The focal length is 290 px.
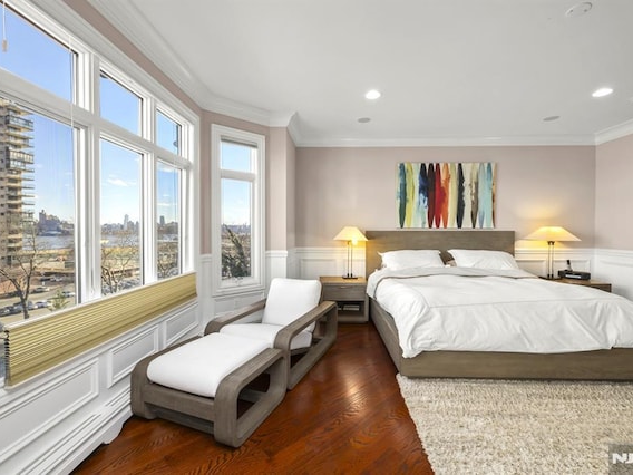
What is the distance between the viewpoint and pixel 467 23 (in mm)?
2026

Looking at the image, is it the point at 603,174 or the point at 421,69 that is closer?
the point at 421,69

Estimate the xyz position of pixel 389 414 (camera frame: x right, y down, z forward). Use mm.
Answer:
(506, 1214, 1983)

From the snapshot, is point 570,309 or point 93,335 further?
point 570,309

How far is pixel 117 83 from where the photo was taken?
2182 millimetres

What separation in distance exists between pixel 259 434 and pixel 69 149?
6.73 ft

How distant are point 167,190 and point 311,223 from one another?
2257 mm

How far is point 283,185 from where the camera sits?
379 centimetres

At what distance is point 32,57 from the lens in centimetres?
155

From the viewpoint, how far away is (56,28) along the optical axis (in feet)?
5.41

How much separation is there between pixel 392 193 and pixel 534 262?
2.41 metres

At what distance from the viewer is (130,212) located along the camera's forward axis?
232 cm

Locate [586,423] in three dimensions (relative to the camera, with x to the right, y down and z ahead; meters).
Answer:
(1.74, 1.19, 1.82)

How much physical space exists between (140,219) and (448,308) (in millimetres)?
2632

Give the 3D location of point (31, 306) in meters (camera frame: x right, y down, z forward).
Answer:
(-1.47, 0.36, 1.54)

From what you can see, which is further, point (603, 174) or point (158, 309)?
point (603, 174)

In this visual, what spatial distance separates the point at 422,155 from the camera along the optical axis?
4502 mm

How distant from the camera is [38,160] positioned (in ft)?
5.13

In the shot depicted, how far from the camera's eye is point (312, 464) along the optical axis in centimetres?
157

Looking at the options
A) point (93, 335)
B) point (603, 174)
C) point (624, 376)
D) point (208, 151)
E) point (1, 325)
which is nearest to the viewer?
point (1, 325)

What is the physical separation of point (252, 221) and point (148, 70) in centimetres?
185

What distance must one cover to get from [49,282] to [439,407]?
255cm

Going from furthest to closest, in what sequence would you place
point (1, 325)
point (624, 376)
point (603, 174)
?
1. point (603, 174)
2. point (624, 376)
3. point (1, 325)
